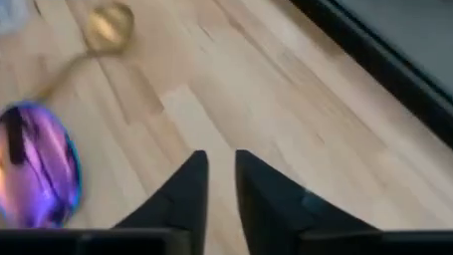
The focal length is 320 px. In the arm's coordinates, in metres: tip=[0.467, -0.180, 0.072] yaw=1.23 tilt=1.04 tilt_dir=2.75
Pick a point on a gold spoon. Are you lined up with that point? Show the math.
Gold spoon: at (110, 29)
Going straight down, the gripper lands at: (204, 231)
Error right in the image ≈ -0.067 m
Error up in the image ≈ 0.133 m
Image right, in the arm's axes = (cos(yaw), sin(yaw)) = (cos(1.23), sin(1.23)) = (0.334, 0.942)
Image up, in the arm's axes = (-sin(yaw), cos(yaw)) = (-0.942, 0.334)
Move = error right * image right + error up * image up = -0.067 * (0.334, 0.942) + 0.133 * (-0.942, 0.334) = (-0.148, -0.019) m
Target = tip + move = (0.467, -0.180) + (-0.148, -0.019) = (0.319, -0.199) m
Length of the move = sqrt((-0.148)^2 + (-0.019)^2) = 0.149 m
Lined up (within 0.02 m)? 0.149 >= 0.02, so no
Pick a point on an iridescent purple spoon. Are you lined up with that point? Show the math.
Iridescent purple spoon: at (32, 155)
Going straight down, the gripper lands at: (204, 231)
Error right in the image ≈ -0.080 m
Error up in the image ≈ 0.017 m
Image right, in the arm's axes = (cos(yaw), sin(yaw)) = (cos(1.23), sin(1.23)) = (0.334, 0.942)
Image up, in the arm's axes = (-sin(yaw), cos(yaw)) = (-0.942, 0.334)
Move = error right * image right + error up * image up = -0.080 * (0.334, 0.942) + 0.017 * (-0.942, 0.334) = (-0.043, -0.070) m
Target = tip + move = (0.467, -0.180) + (-0.043, -0.070) = (0.424, -0.250) m
Length of the move = sqrt((-0.043)^2 + (-0.070)^2) = 0.082 m
Lined up (within 0.02 m)? 0.082 >= 0.02, so no
